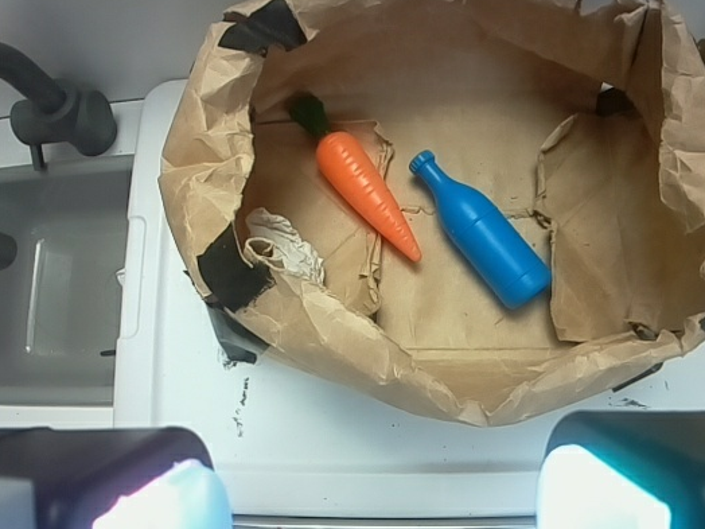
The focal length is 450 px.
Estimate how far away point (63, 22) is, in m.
0.26
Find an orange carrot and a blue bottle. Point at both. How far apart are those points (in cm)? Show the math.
Orange carrot: at (347, 167), depth ~ 26.8 cm
Blue bottle: at (506, 261), depth ~ 25.2 cm
Offset in the image plane ~ 10.8 cm
Depth offset = 26.8 - 25.2 = 1.6 cm
Distance = sqrt(offset in the image plane**2 + depth offset**2) = sqrt(10.8**2 + 1.6**2) = 10.9 cm
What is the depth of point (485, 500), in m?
0.25
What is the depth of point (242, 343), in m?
0.24
